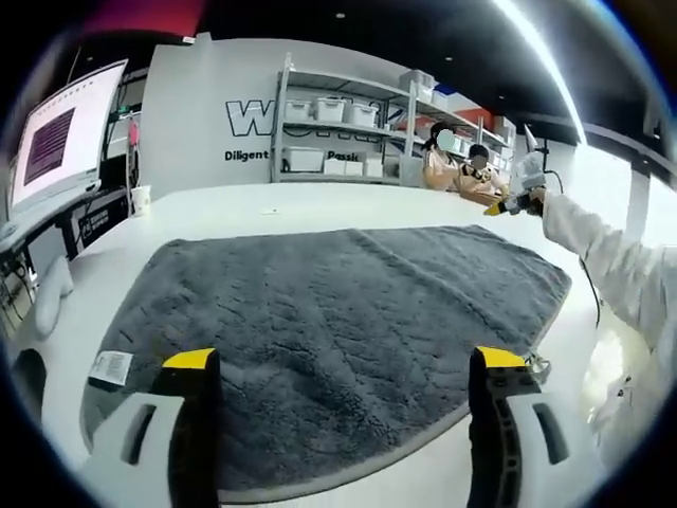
Camera distance of the towel located at (328, 349)? Answer: 0.149 meters.
Say the depth of point (446, 308). Answer: 0.203 meters.
Estimate the true distance between the towel located at (328, 349) and point (446, 119). Answer: 3.780 meters.
